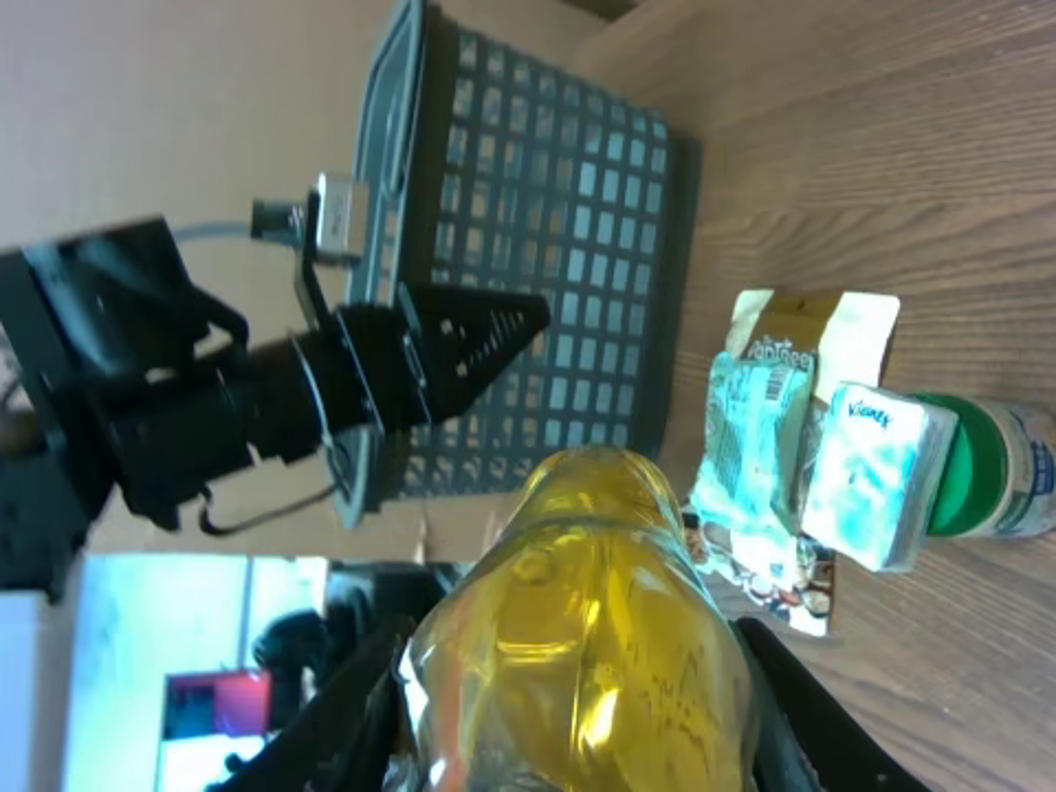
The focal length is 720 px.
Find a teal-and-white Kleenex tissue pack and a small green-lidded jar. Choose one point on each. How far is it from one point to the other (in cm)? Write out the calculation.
Teal-and-white Kleenex tissue pack: at (889, 432), depth ≈ 30.7 cm
Small green-lidded jar: at (1010, 480), depth ≈ 31.0 cm
Gap across the image ≈ 5.9 cm
Depth gap = 31.0 - 30.7 = 0.3 cm
Total distance = √(gap across the image² + depth gap²) = √(5.9² + 0.3²) = 5.9 cm
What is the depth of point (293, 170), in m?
0.894
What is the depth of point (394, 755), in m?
0.083
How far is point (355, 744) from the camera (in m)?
0.069
